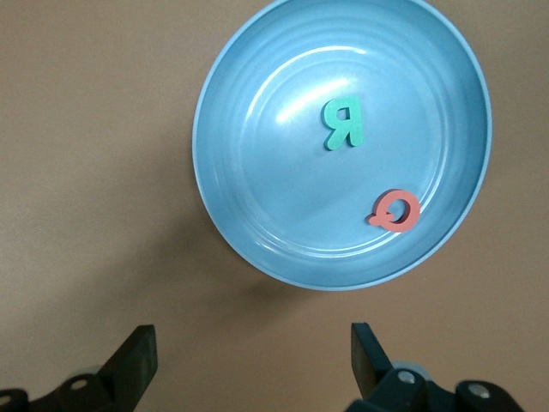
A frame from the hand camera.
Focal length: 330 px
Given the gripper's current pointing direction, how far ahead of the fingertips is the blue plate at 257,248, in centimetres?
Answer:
approx. 7 cm
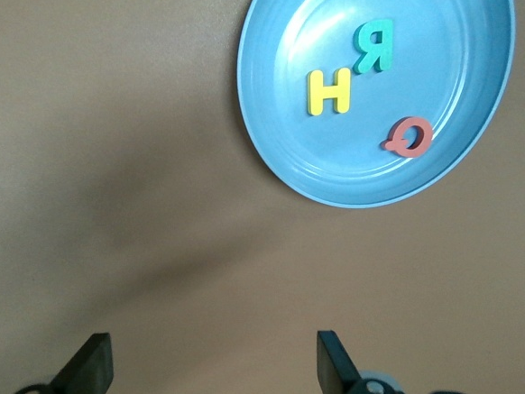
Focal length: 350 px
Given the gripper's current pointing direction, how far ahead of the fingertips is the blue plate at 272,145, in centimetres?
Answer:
approx. 10 cm
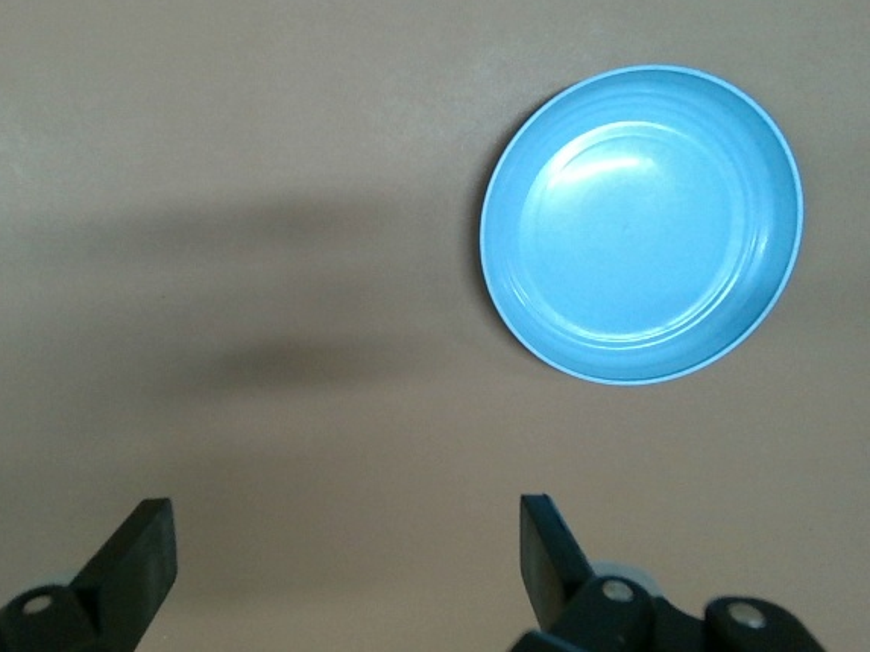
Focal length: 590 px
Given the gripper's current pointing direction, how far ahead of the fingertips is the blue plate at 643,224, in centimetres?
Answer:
approx. 22 cm
